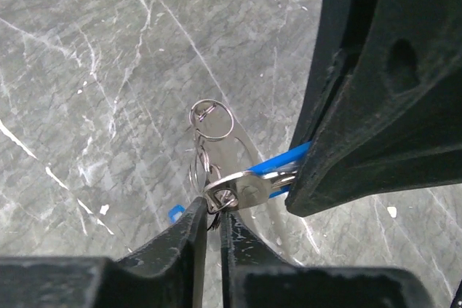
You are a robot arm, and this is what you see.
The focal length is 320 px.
(1) Is the blue key near <276, 164> positioned less than 0.9 inches from the arm's fingertips?
Solution: no
